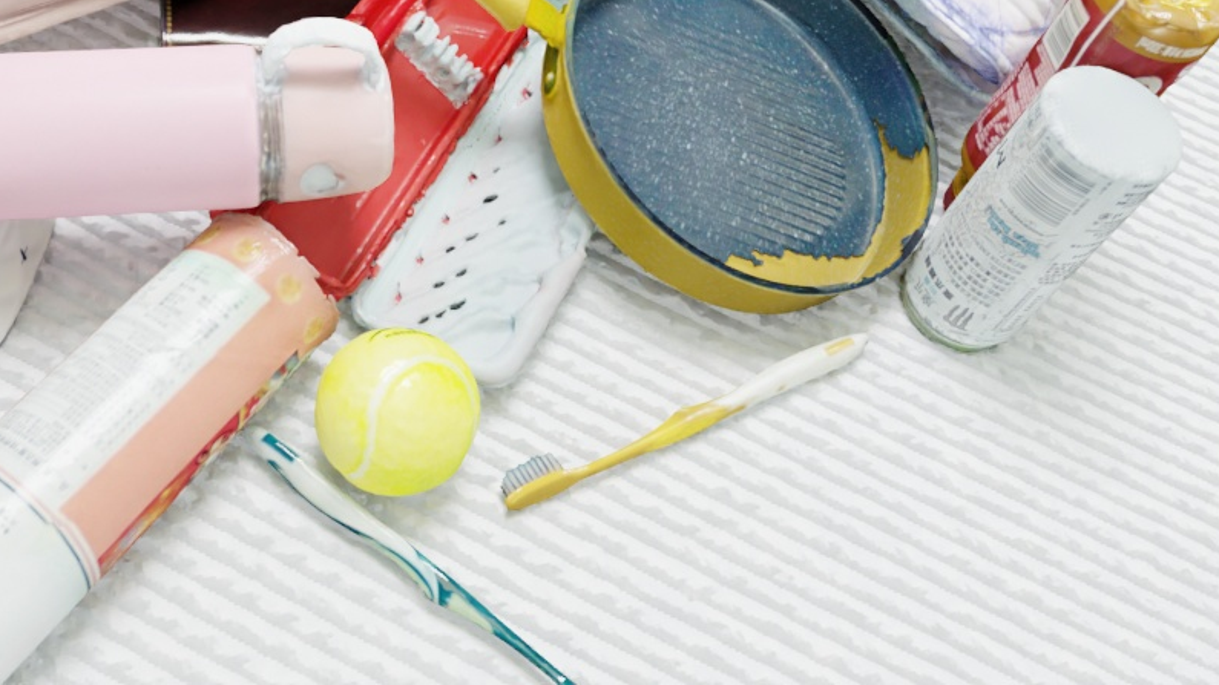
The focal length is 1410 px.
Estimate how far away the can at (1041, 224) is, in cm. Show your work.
Edge pixels: (1147, 88), (919, 329)
True span across the line of sight ~ 14.3 cm
Apparent span = sqrt((1147 - 919)**2 + (329 - 88)**2) = 332 px
Depth = focal length * true span / apparent span = 1410 * 14.3 / 332 = 60.7 cm
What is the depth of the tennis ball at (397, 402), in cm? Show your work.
Edge pixels: (397, 328), (397, 496)
True span across the line of sight ~ 6.6 cm
Apparent span = 496 - 328 = 168 px
Depth = focal length * true span / apparent span = 1410 * 6.6 / 168 = 55.4 cm
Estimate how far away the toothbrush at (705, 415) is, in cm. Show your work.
Edge pixels: (501, 494), (867, 337)
True span across the line of sight ~ 17.0 cm
Apparent span = sqrt((867 - 501)**2 + (494 - 337)**2) = 398 px
Depth = focal length * true span / apparent span = 1410 * 17.0 / 398 = 60.2 cm
